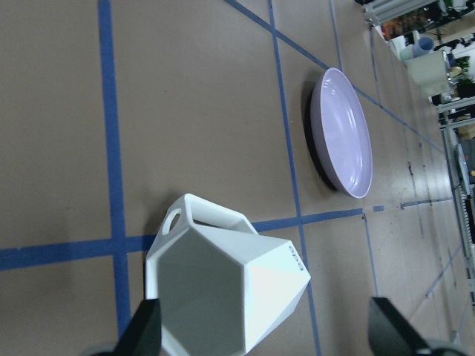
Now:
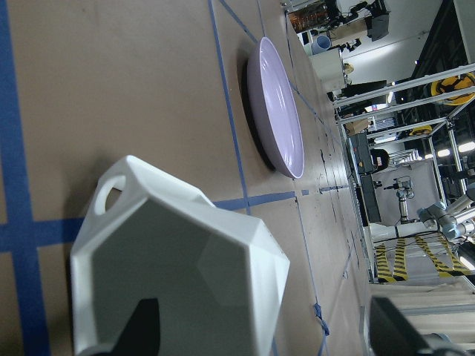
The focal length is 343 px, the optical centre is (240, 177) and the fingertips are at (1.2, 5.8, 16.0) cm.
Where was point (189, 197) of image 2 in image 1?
[231, 223]
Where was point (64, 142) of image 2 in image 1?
[147, 185]
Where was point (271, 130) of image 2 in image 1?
[328, 156]
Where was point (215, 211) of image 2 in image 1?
[240, 237]
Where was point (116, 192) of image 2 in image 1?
[178, 218]
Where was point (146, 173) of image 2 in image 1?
[196, 207]
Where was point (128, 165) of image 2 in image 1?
[184, 201]
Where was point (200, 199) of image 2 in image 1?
[242, 224]
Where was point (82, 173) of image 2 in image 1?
[157, 205]
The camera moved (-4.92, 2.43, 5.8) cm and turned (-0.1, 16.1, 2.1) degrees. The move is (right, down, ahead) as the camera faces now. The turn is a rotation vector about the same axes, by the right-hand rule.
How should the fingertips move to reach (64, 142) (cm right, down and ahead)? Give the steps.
Match in image 1: (147, 185)
Lens distortion: small
Corrected for the turn = (147, 185) rotated by (0.1, -16.1, -2.1) degrees = (32, 191)
Disparity in y = 191 − 142 = 49 px
Pixels from centre = 191 − 177 = 14 px
Depth = (focal length × move down − pixels from centre × move ahead) / disparity = (343 × 2.43 − 14 × 5.8) / 49 = (833.49 − 81.2) / 49 = 752.29 / 49 = 15.4 cm
Right of the camera = (x − centre x) × depth / focal length = (64 − 240) × 15.4 / 343 = -7.9 cm
Down from the camera = (y − centre y) × depth / focal length = (142 − 177) × 15.4 / 343 = -1.6 cm
Offset = (right, down, depth) − fingertips = (-7.9, -1.6, 15.4) − (1.2, 5.8, 16.0) = (-9.1, -7.4, -0.6) cm
Between the fingers? no
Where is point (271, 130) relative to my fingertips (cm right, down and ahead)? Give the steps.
Match in image 1: (328, 156)
Lens distortion: small
Corrected for the turn = (328, 156) rotated by (0.1, -16.1, -2.1) degrees = (229, 155)
Disparity in x = 229 − 271 = -42 px
Pixels from centre = 229 − 240 = -11 px
Depth = (focal length × move right − pixels from centre × move ahead) / disparity = (343 × (-4.92) − (-11) × 5.8) / (-42) = (-1687.56 − (-63.8)) / (-42) = -1623.76 / (-42) = 38.7 cm
Right of the camera = (x − centre x) × depth / focal length = (271 − 240) × 38.7 / 343 = 3.5 cm
Down from the camera = (y − centre y) × depth / focal length = (130 − 177) × 38.7 / 343 = -5.3 cm
Offset = (right, down, depth) − fingertips = (3.5, -5.3, 38.7) − (1.2, 5.8, 16.0) = (2.3, -11.1, 22.7) cm
Between the fingers? no
